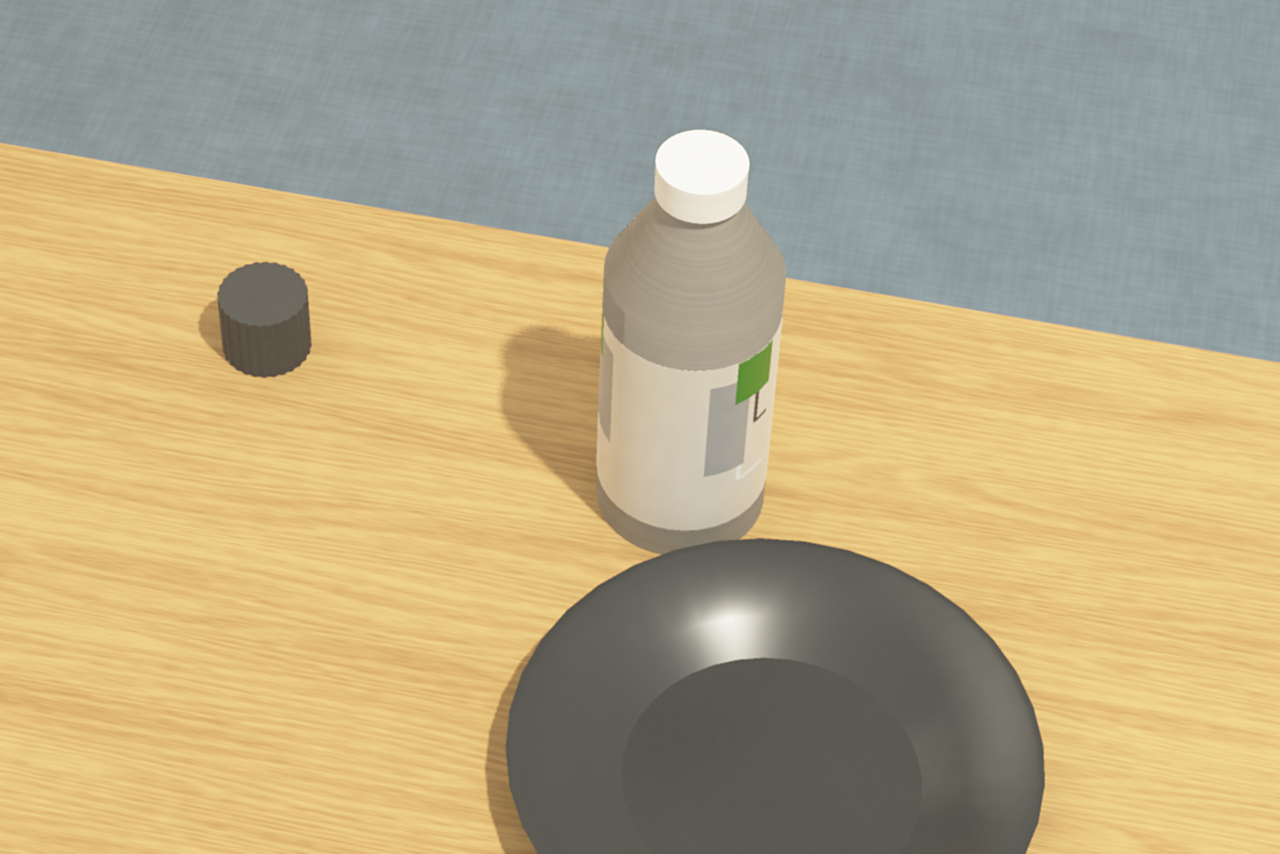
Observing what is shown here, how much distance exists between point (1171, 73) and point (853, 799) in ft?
5.314

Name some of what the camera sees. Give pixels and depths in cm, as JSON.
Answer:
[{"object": "bottle", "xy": [689, 354], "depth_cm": 96.9}]

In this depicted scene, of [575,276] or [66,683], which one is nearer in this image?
[66,683]

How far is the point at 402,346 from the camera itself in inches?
43.77

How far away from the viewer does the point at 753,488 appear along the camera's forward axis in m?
1.040

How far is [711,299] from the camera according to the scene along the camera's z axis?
3.146 feet

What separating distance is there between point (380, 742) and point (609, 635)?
0.086 metres

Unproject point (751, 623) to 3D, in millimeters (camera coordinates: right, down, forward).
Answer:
(39, 68, 1018)

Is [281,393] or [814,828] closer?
[814,828]

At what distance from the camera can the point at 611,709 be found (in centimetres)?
99.3

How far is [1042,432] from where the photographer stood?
1094 mm

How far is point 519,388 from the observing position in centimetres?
110.0

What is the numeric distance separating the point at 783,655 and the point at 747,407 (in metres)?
0.088

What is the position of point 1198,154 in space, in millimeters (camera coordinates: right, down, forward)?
(462, -226, 2427)

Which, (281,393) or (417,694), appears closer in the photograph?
(417,694)

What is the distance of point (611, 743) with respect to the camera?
98.6cm

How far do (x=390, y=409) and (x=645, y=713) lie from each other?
16.9 cm

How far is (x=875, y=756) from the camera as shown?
0.988 meters
